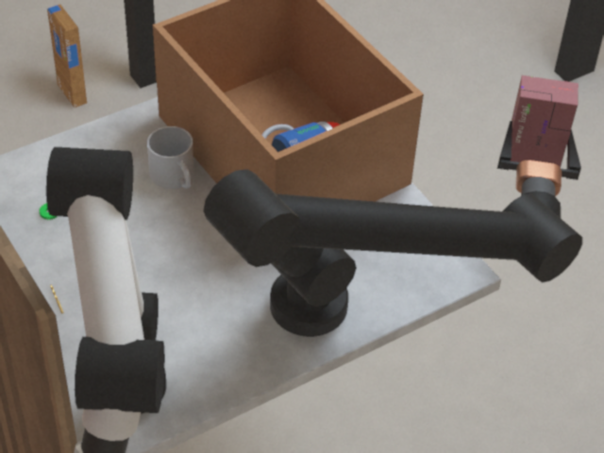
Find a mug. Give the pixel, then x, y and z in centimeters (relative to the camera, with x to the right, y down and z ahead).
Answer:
(171, 158), at (-23.0, -12.0, 231.2)

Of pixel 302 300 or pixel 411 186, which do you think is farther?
pixel 411 186

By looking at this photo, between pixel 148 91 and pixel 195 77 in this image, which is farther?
pixel 148 91

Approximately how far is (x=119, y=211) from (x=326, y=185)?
73.5 cm

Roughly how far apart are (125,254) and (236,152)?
2.390 ft

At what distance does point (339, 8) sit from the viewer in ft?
13.27

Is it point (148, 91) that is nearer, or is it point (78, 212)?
point (78, 212)

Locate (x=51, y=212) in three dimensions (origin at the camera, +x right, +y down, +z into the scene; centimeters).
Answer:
(-29.9, -1.6, 156.7)

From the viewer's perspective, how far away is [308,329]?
2.13 metres

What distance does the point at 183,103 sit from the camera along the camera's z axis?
236.1 cm

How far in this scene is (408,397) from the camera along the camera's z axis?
3.07 meters

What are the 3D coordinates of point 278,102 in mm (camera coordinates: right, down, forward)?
(-44, -239, 2530)

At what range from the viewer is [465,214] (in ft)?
6.68

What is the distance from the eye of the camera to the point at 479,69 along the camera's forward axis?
12.710ft

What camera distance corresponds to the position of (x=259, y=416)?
302.5 centimetres

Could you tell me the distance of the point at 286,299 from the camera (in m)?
2.16

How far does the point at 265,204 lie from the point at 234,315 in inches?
13.87

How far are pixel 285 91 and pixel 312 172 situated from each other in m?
0.40
